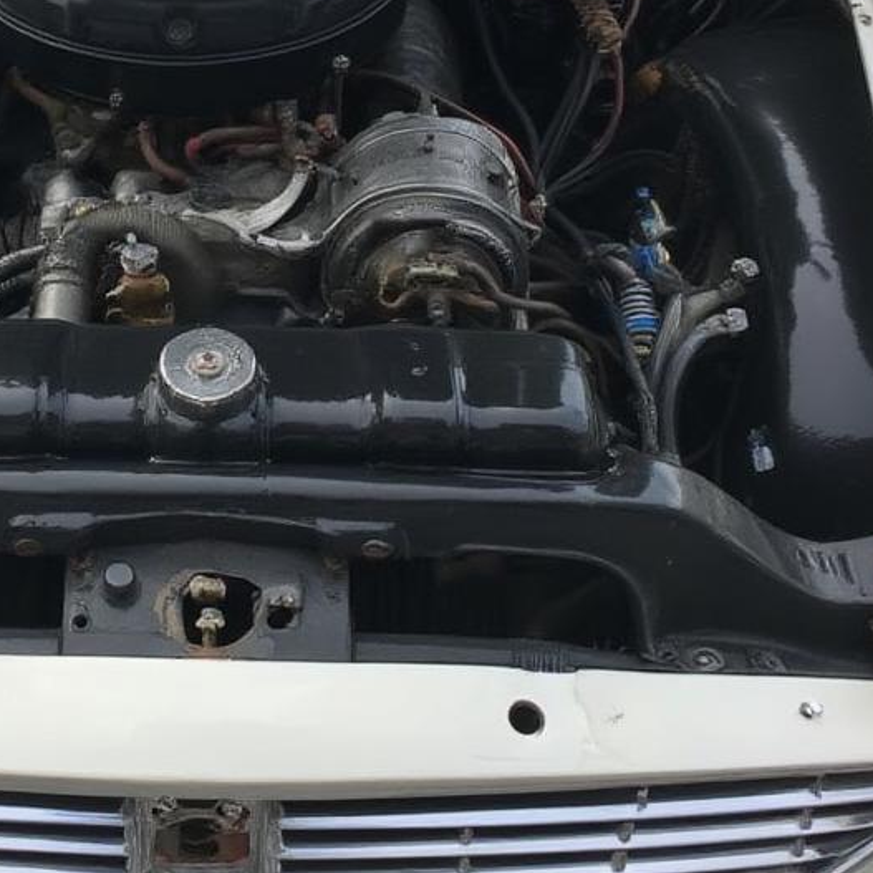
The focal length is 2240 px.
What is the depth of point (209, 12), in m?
1.714
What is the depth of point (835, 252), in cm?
166.4
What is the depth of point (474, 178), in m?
1.661
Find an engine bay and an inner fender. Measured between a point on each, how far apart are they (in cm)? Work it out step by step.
Engine bay: at (217, 206), depth ≈ 174.3 cm
Inner fender: at (812, 280), depth ≈ 165.1 cm
Gap across the image ≈ 44.1 cm
Depth gap = 174.3 - 165.1 = 9.2 cm
Straight-line distance = sqrt(gap across the image^2 + depth gap^2) = sqrt(44.1^2 + 9.2^2) = 45.0 cm
